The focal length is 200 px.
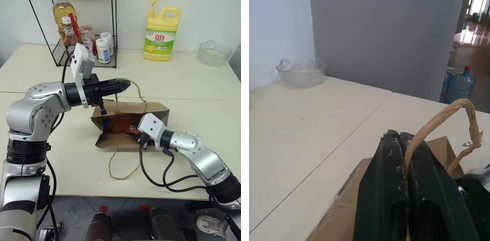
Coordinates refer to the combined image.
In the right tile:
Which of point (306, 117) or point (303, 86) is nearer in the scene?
point (306, 117)

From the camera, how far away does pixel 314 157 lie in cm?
38.1

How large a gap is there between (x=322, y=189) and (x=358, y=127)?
18.2cm

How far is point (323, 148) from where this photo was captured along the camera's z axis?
0.402 metres

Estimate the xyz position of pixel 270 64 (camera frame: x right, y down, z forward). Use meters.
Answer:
(-0.319, -0.181, 0.658)

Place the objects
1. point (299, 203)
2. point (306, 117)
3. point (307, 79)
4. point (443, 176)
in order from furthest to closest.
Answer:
1. point (307, 79)
2. point (306, 117)
3. point (299, 203)
4. point (443, 176)

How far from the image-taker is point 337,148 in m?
0.403

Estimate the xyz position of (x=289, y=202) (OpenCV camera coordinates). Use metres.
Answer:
(-0.118, 0.121, 0.298)

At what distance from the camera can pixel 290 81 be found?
65.5cm

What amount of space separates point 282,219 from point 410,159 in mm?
276

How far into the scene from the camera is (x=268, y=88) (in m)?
0.648

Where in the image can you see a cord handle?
(439, 118)

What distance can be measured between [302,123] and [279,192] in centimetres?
19.6

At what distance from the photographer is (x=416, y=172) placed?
0.061 m

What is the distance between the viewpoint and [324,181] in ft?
1.096

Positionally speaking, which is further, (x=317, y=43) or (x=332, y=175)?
(x=317, y=43)

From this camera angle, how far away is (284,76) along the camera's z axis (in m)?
0.645

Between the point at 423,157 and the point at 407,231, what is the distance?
2.4 centimetres
